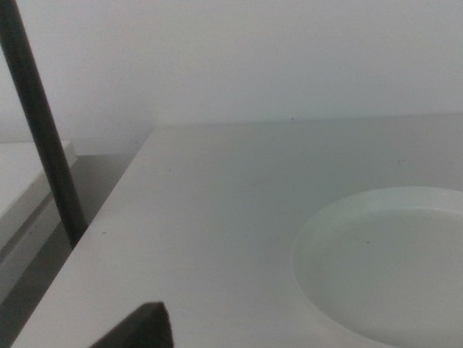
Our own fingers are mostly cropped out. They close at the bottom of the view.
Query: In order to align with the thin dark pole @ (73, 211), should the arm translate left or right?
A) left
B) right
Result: A) left
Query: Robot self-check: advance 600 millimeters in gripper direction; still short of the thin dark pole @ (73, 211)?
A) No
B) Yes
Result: A) No
